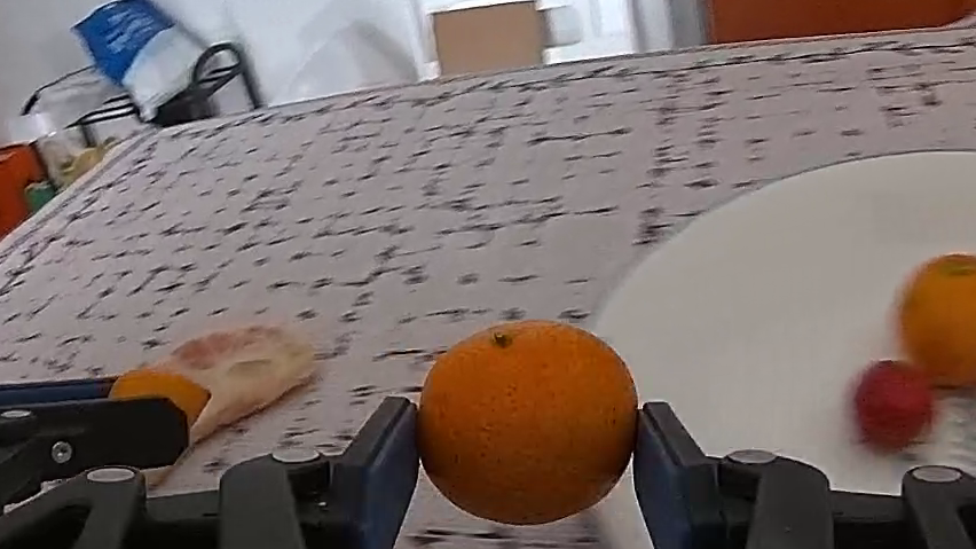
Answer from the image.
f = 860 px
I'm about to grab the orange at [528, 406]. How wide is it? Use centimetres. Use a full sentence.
For the orange at [528, 406], the width is 3.3cm.
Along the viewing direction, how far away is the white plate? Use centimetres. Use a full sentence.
The camera is separated from the white plate by 25.4cm.
